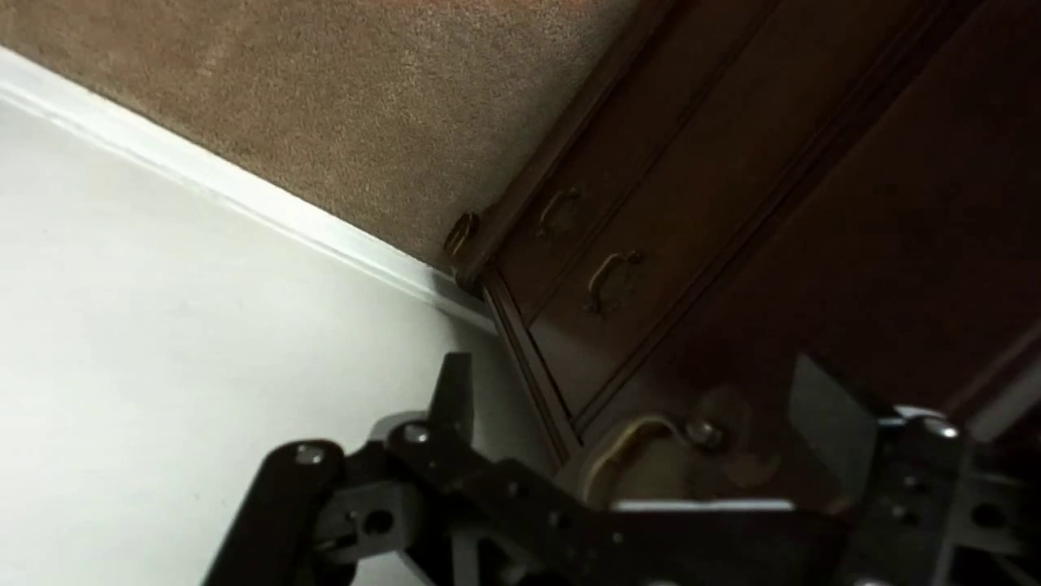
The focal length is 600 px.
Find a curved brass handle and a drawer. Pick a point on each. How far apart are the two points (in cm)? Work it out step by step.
Curved brass handle: at (569, 194), depth ≈ 69.9 cm
Drawer: at (695, 41), depth ≈ 64.0 cm
Difference in the image plane ≈ 20.1 cm
Depth difference = 69.9 − 64.0 = 5.9 cm
Total distance = √(difference in the image plane² + depth difference²) = √(20.1² + 5.9²) = 20.9 cm
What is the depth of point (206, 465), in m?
0.402
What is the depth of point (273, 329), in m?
0.573
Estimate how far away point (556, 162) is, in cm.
75.9
